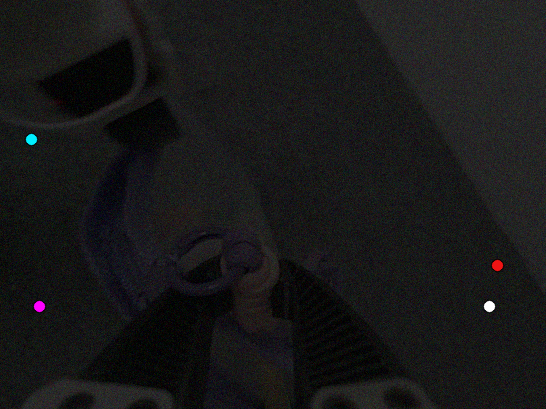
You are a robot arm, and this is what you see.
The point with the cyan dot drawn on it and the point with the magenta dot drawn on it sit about 4.9 in from each other.
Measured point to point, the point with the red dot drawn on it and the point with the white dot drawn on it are 2.1 in apart.
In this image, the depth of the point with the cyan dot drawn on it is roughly 11.6 in.
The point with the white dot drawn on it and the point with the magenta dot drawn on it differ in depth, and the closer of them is the point with the magenta dot drawn on it.
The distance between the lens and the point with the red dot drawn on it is 18.0 in.
